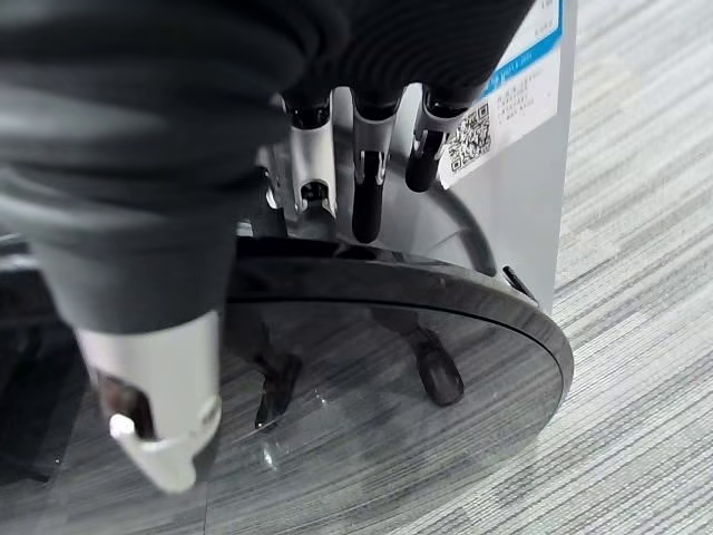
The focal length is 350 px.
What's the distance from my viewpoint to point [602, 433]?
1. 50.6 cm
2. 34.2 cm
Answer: 1
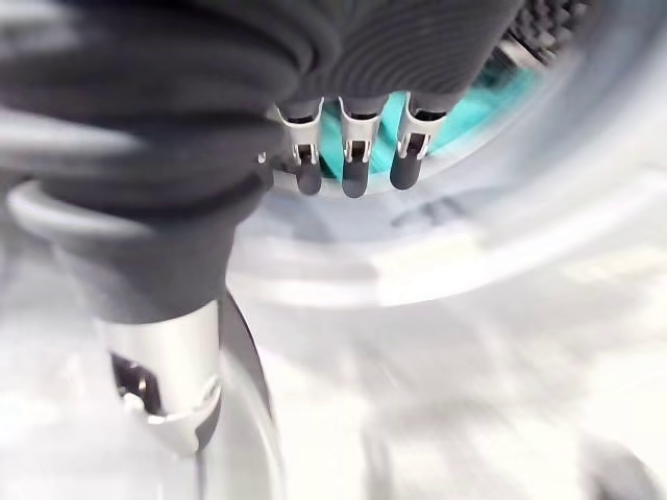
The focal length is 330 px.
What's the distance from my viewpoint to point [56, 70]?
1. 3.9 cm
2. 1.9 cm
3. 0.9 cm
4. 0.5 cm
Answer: 1
